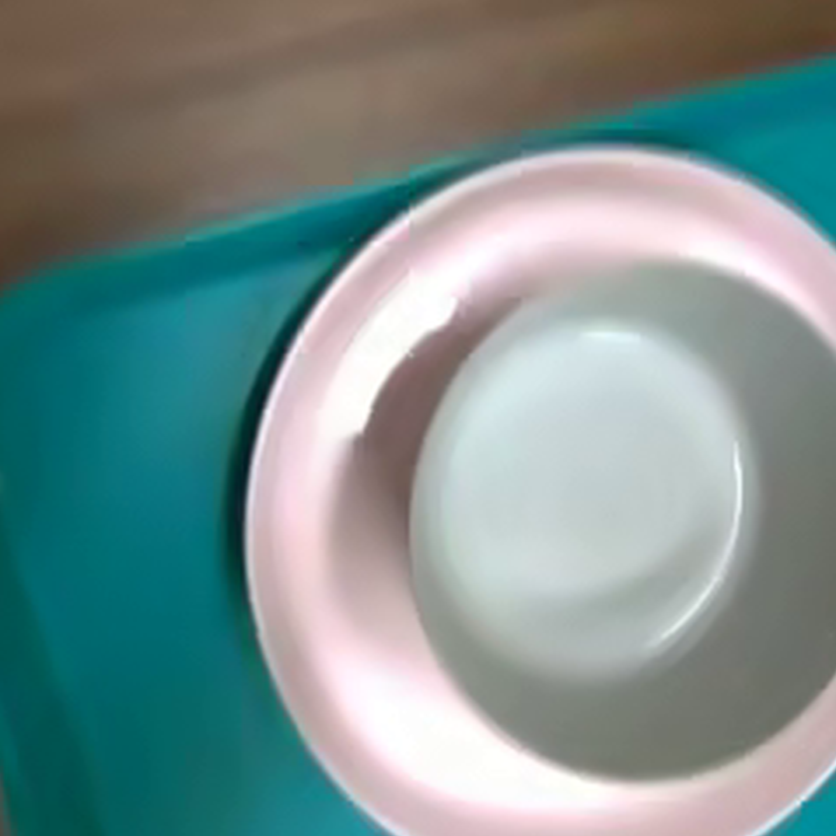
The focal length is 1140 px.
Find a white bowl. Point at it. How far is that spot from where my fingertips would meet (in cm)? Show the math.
Where the fingertips would meet: at (512, 716), depth: about 9.5 cm
White bowl: at (648, 491), depth: about 31.2 cm
Ahead = object depth - fingertip depth = 31.2 - 9.5 = 21.7 cm
Right of the fingertips: about 3.5 cm
Down from the fingertips: about 1.5 cm
Distance = sqrt(ahead^2 + right^2 + down^2) = sqrt(21.7^2 + 3.5^2 + 1.5^2) = 22.0 cm
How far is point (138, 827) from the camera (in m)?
0.272
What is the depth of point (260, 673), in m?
0.282
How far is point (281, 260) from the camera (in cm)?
28.7
